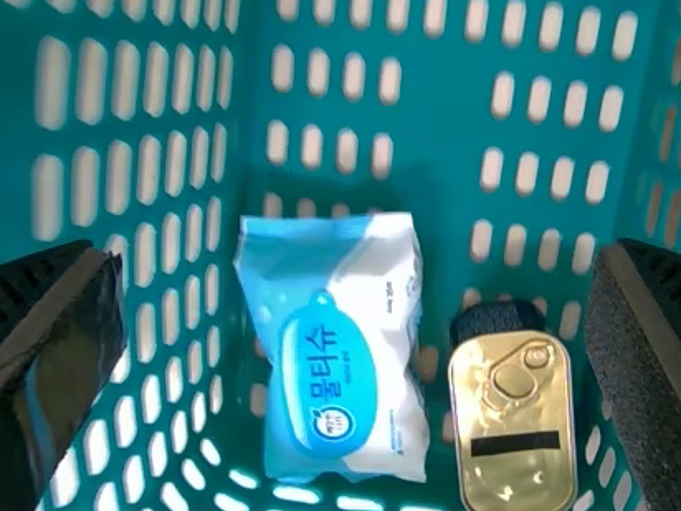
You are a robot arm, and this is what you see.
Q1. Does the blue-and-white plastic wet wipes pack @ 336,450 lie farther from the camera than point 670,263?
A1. yes

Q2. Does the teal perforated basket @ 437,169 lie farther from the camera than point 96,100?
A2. yes

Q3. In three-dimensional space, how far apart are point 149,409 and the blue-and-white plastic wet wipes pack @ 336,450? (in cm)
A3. It comes to 8.8 cm.

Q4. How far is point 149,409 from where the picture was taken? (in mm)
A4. Depth: 286 mm.

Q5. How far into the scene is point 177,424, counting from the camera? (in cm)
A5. Around 31.5 cm.

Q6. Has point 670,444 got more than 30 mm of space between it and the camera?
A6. yes

